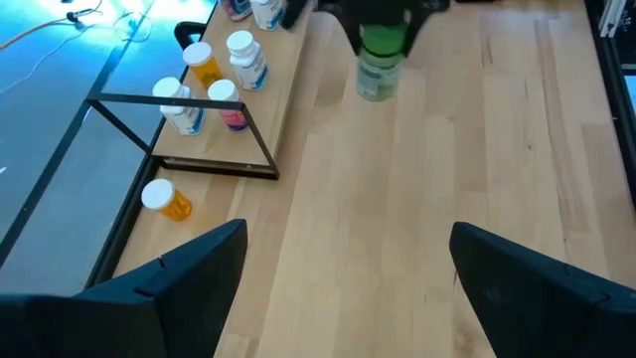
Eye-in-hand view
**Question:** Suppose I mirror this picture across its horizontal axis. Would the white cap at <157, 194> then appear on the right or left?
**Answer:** Left

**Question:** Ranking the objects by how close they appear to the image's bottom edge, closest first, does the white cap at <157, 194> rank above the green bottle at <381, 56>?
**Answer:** Yes

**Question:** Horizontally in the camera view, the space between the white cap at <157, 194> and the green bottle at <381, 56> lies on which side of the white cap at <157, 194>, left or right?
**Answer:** Right

